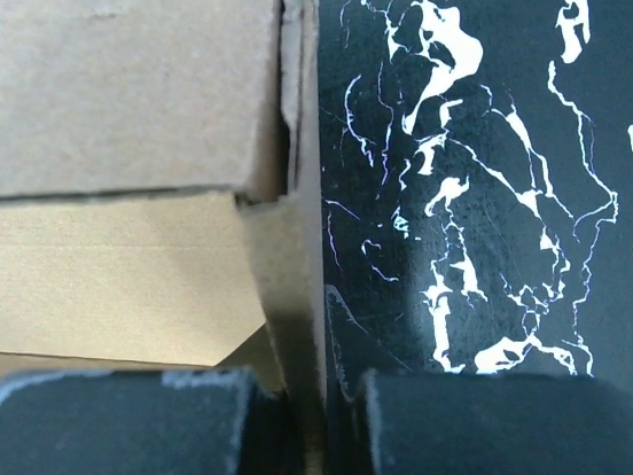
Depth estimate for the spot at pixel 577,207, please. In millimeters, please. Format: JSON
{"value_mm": 194}
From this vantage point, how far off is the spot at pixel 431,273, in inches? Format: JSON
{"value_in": 7.9}
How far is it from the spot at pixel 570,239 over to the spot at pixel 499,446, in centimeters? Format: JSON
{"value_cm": 19.3}
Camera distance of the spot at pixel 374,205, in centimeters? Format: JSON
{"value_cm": 20.1}
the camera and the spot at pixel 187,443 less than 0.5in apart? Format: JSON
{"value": false}
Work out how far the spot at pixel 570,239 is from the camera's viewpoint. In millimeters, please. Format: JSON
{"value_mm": 195}
